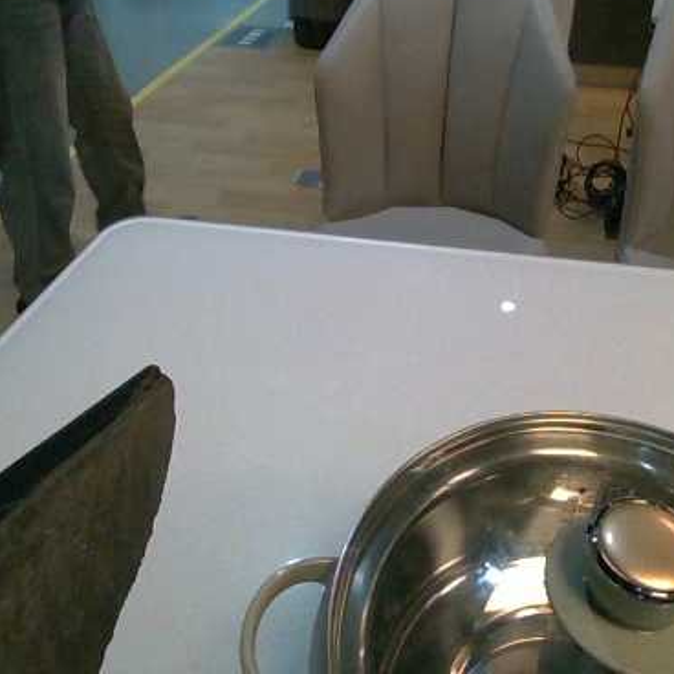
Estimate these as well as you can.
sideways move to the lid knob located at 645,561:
right by 7.9 centimetres
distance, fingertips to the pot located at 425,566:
29.4 centimetres
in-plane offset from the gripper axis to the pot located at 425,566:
right by 0.2 centimetres and down by 24.9 centimetres
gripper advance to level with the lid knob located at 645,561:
9.5 centimetres
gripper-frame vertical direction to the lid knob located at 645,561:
down
